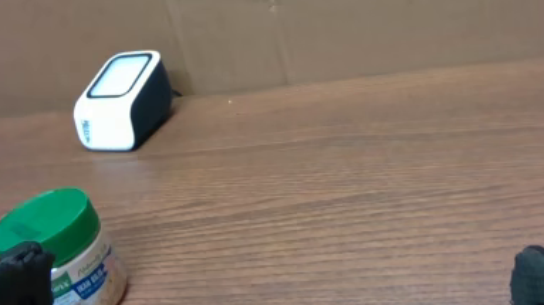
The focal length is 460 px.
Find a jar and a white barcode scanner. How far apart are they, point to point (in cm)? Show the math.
Jar: at (56, 220), depth: about 31.3 cm
White barcode scanner: at (121, 109), depth: about 55.2 cm
Gap in the image plane: about 8.3 cm
Depth gap = 55.2 - 31.3 = 23.9 cm
Straight-line distance = sqrt(gap in the image plane^2 + depth gap^2) = sqrt(8.3^2 + 23.9^2) = 25.3 cm
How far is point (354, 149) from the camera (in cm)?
47.5
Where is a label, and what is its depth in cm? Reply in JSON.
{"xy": [87, 280], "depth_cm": 31.8}
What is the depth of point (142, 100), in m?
0.572
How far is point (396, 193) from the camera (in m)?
0.398
